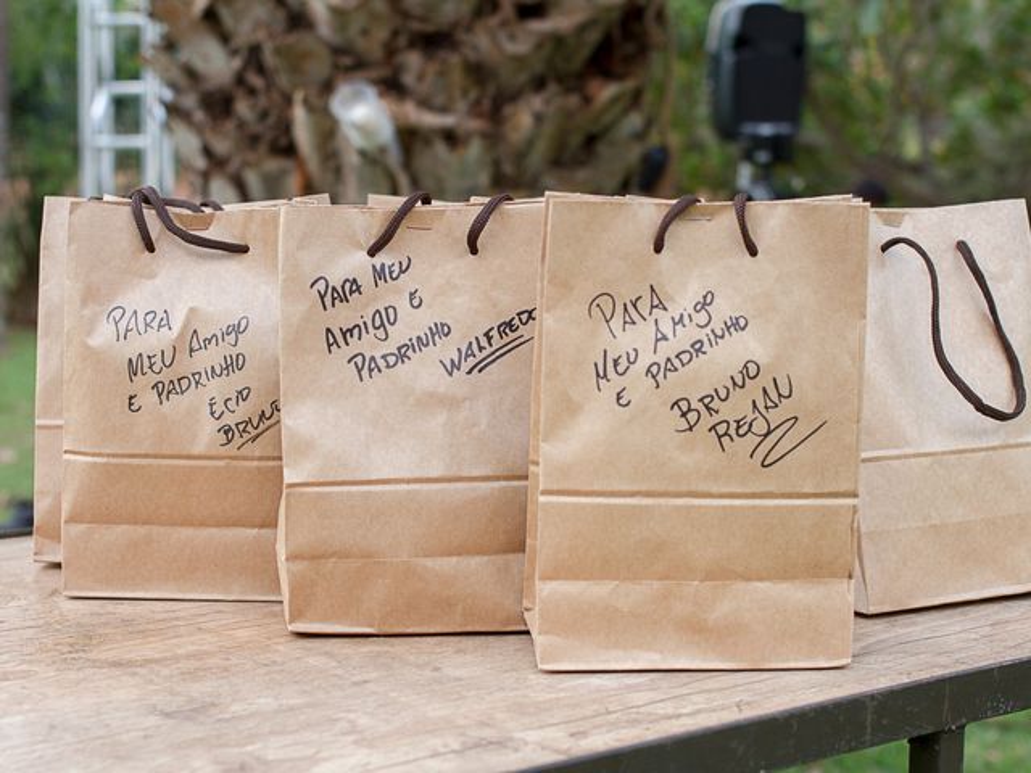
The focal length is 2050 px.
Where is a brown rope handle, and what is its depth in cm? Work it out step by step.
Pixel: (996, 322)
Edges: (910, 239), (1010, 421)
Span in the image = sqrt((1010 - 910)**2 + (421 - 239)**2) = 208 px
Actual span ~ 13.6 cm
Depth = focal length * actual span / span in the image = 2050 * 13.6 / 208 = 134.0 cm
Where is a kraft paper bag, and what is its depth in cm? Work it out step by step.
Pixel: (698, 435)
Edges: (682, 667), (714, 206)
Span in the image = sqrt((714 - 682)**2 + (667 - 206)**2) = 462 px
Actual span ~ 27.9 cm
Depth = focal length * actual span / span in the image = 2050 * 27.9 / 462 = 123.8 cm
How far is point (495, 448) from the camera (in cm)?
131.3
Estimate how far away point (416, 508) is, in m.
1.300
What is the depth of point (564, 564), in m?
1.232
